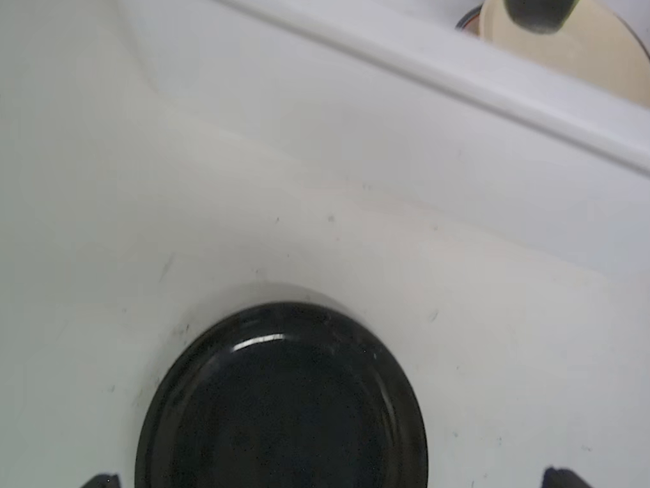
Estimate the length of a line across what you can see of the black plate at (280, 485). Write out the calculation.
Physical span ≈ 14.8 cm
Opposite edges: (137, 460), (426, 483)
Span in the image = √((426 − 137)² + (483 − 460)²) = 290 px
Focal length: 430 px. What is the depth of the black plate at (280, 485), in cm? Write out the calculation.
Distance = focal length × physical span / span in the image = 430 × 14.8 / 290 = 21.9 cm
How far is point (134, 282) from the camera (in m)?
0.254
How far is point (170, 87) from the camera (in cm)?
27.3
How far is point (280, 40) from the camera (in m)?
0.200
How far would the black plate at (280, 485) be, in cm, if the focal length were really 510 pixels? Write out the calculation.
Distance = focal length × physical span / span in the image = 510 × 14.8 / 290 = 26.0 cm
